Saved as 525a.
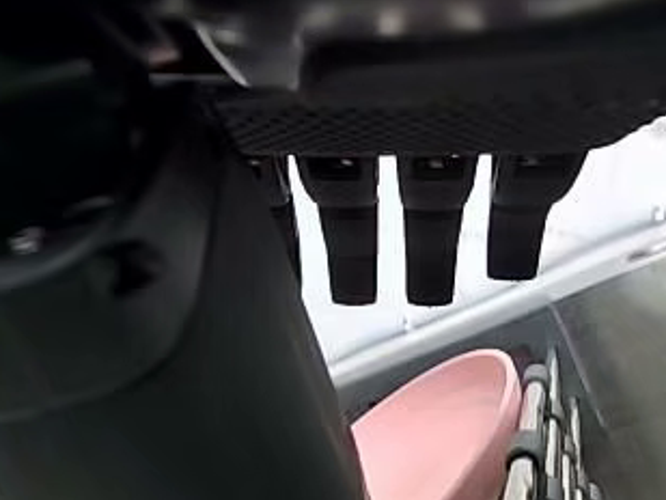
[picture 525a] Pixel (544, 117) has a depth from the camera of 7.3 centimetres.
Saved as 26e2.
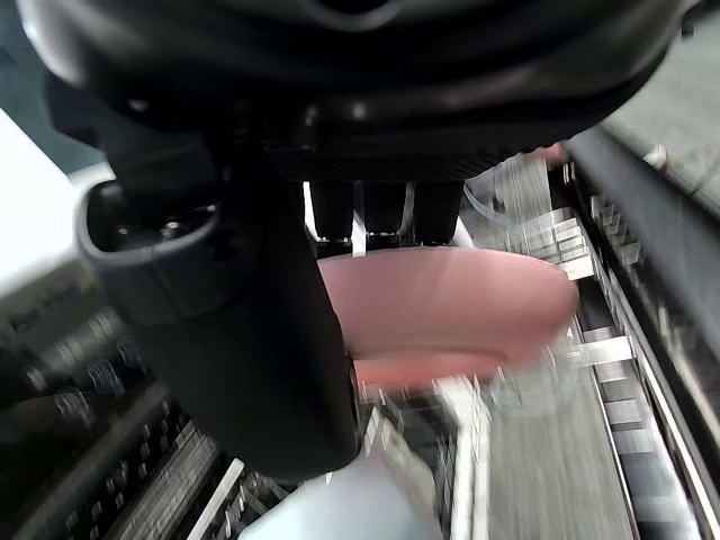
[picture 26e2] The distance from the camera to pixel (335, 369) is 6.9 centimetres.
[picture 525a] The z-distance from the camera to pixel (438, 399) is 31.0 centimetres.
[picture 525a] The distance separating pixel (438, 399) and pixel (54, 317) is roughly 27.9 centimetres.
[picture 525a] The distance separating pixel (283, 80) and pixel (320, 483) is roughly 3.8 centimetres.
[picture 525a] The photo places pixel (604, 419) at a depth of 32.6 centimetres.
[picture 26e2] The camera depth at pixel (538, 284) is 10.1 centimetres.
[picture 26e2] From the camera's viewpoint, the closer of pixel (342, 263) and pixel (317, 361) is pixel (317, 361).
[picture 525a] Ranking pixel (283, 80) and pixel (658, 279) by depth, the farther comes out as pixel (658, 279).
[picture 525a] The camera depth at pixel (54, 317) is 4.9 centimetres.
